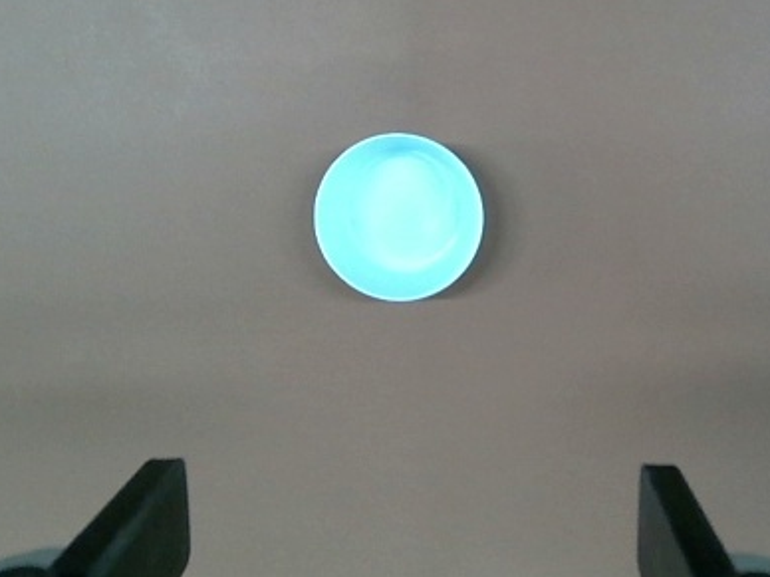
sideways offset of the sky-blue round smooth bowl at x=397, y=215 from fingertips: 4.1 cm to the left
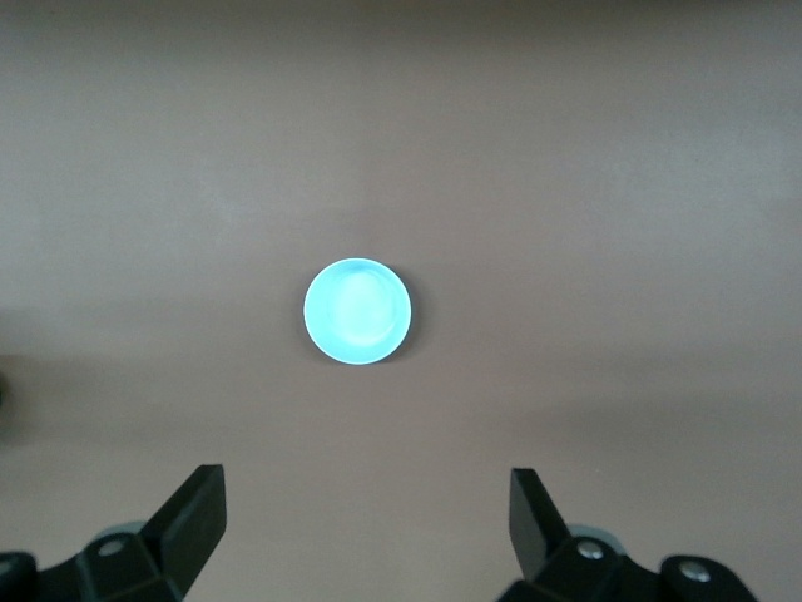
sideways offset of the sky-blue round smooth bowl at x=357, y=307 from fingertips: 4.1 cm to the left
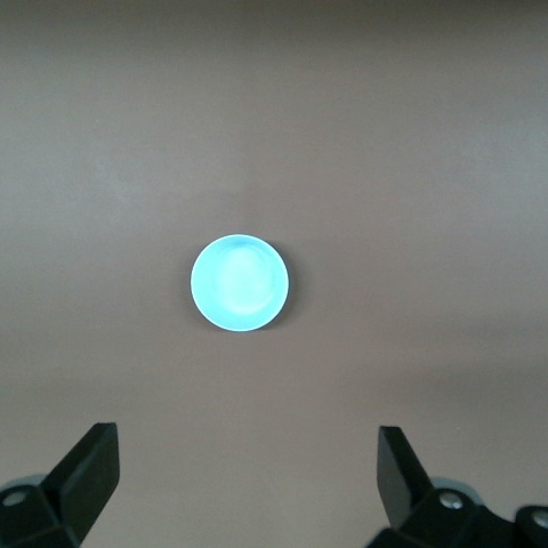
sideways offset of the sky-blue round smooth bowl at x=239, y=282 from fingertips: 4.1 cm to the left
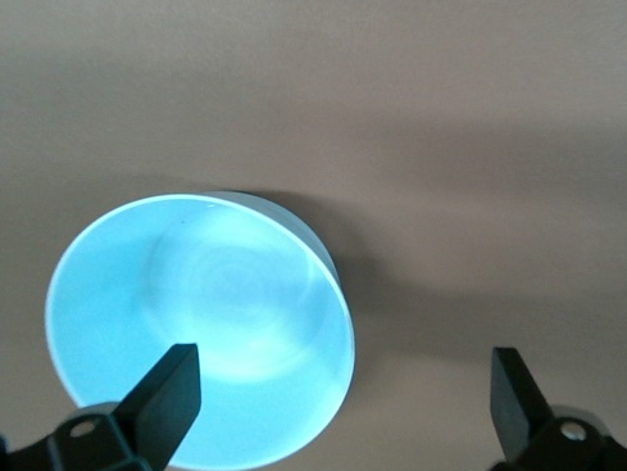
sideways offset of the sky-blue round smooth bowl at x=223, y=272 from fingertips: 6.1 cm to the left
